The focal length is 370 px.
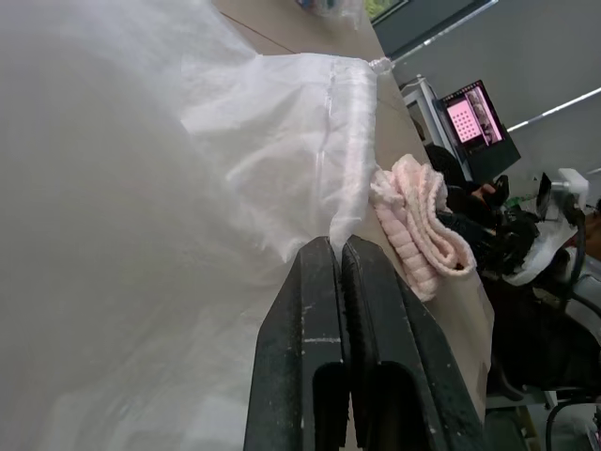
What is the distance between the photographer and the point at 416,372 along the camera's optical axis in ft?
0.186

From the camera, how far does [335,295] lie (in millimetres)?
70

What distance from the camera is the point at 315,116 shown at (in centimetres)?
11.6

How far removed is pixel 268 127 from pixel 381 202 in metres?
0.229

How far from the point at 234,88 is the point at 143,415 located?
0.105m

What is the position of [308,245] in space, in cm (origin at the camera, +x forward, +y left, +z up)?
(8.7, -0.2, -0.4)

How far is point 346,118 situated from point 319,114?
1.1 centimetres

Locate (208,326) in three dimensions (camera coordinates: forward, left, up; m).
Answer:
(0.101, 0.025, -0.027)

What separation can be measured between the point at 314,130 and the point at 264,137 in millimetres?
18

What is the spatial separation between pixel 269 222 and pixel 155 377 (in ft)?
0.172

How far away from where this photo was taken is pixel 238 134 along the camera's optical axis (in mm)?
120

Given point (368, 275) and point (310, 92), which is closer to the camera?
point (368, 275)

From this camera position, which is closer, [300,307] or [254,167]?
[300,307]

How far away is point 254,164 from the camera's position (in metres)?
0.118

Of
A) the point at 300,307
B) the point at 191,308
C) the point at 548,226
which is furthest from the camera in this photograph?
the point at 548,226

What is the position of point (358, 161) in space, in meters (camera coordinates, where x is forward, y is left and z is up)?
(0.099, -0.015, 0.018)

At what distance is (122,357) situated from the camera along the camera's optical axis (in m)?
0.090

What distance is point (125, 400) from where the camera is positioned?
3.42 inches

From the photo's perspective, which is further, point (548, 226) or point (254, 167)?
point (548, 226)

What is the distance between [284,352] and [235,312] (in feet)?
0.165

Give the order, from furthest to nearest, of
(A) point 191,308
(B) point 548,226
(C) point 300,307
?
(B) point 548,226 → (A) point 191,308 → (C) point 300,307

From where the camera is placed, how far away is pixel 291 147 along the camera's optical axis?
0.384 ft

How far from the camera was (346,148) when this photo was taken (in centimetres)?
10.3
